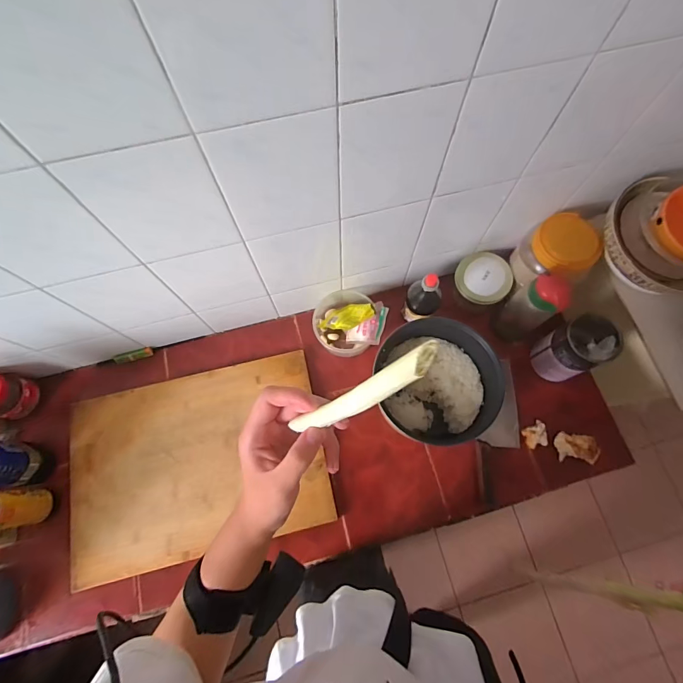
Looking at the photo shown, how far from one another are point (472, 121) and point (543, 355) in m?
0.495

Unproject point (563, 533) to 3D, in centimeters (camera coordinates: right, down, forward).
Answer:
(74.1, 63.8, 126.8)

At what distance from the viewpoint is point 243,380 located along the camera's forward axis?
0.811m

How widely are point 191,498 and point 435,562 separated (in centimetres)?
89.2

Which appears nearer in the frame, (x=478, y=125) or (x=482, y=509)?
(x=478, y=125)

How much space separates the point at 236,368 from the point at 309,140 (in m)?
0.528

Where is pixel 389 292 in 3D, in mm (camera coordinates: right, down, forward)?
(107, -111, 848)

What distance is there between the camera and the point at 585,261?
67.0cm

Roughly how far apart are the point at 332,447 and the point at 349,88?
1.144ft

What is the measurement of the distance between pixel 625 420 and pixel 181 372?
147.6 centimetres

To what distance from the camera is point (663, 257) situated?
626mm

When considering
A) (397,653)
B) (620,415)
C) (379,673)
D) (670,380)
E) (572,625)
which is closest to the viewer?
(379,673)

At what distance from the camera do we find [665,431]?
1.307 m

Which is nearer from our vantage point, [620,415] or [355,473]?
[355,473]

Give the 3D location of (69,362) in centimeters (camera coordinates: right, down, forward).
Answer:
(-56.3, 4.2, 79.5)

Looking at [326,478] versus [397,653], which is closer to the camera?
[397,653]

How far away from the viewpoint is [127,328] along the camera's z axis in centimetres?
72.7

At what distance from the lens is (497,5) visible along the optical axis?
1.099ft

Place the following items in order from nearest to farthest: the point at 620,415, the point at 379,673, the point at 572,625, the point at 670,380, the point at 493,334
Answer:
the point at 379,673 < the point at 670,380 < the point at 493,334 < the point at 572,625 < the point at 620,415

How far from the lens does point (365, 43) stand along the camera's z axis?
13.53 inches

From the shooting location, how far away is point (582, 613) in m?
1.186

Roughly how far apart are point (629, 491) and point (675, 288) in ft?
3.132

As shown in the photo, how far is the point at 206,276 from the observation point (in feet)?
2.516
